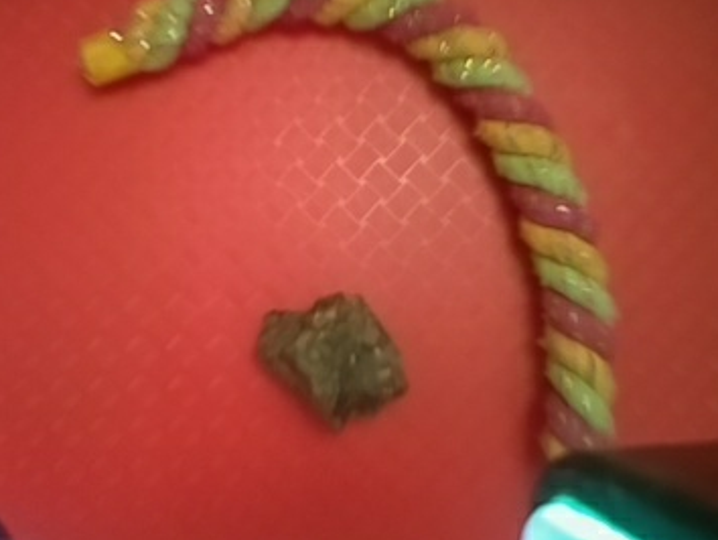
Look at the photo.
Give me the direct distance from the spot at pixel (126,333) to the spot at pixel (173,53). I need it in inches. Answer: 2.9 in
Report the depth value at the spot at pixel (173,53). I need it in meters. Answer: Roughly 0.171 m.
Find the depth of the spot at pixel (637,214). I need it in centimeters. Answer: The depth is 18.6 cm.
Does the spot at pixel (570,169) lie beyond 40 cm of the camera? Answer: No.
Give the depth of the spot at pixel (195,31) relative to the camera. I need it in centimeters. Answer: Maybe 17.0 cm.
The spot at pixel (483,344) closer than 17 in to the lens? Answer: Yes.
